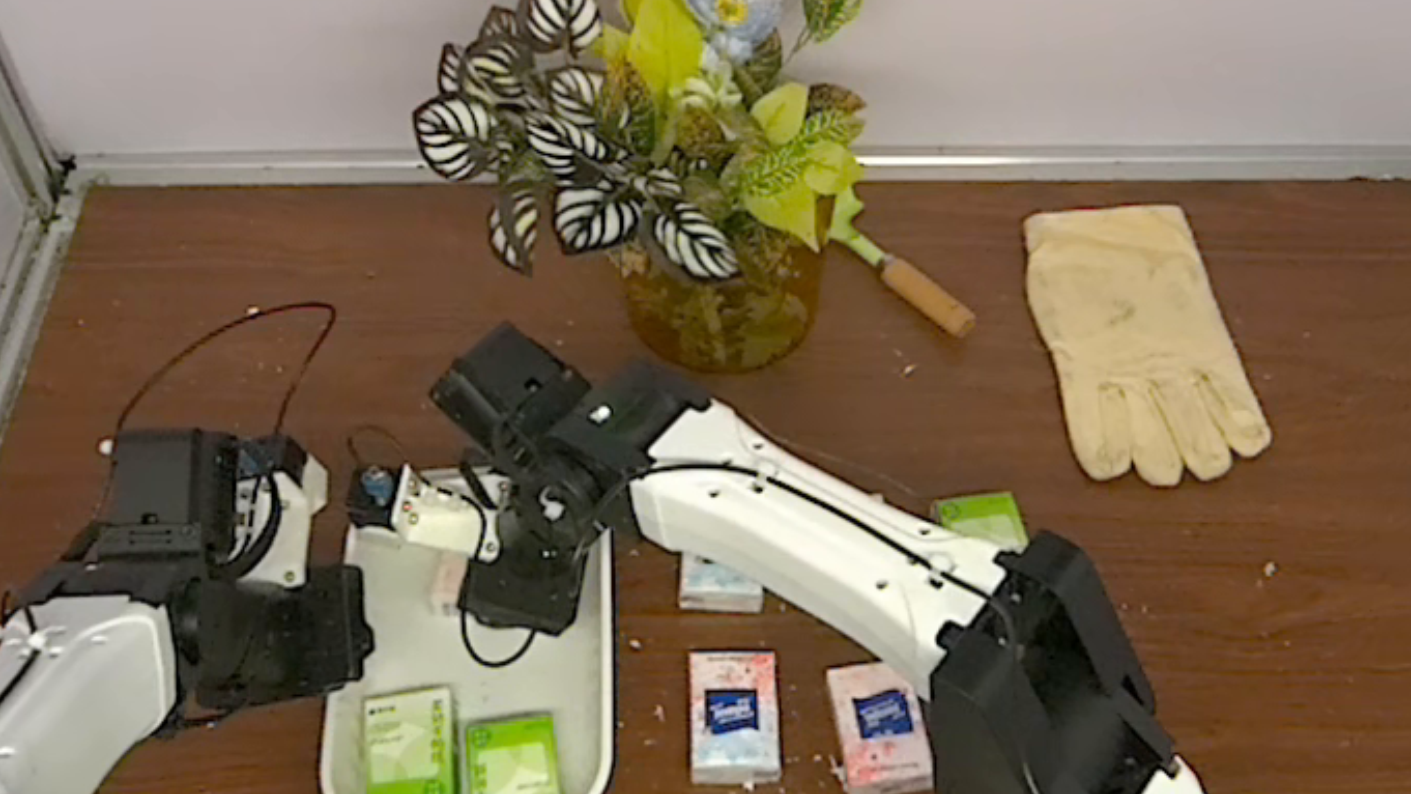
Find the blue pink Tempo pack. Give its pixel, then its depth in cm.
(734, 689), 91.3 cm
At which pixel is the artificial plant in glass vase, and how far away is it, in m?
(676, 127), 0.945 m
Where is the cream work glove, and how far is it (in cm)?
(1159, 388), 108.1 cm
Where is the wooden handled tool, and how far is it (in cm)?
(929, 303), 112.8 cm
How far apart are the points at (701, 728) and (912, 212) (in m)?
0.48
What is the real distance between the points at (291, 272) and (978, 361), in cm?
53.9
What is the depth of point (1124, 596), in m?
0.99
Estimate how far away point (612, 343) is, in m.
1.12
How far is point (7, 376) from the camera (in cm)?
114.1
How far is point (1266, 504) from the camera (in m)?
1.03
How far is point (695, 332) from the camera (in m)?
1.10
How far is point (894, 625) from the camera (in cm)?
64.5
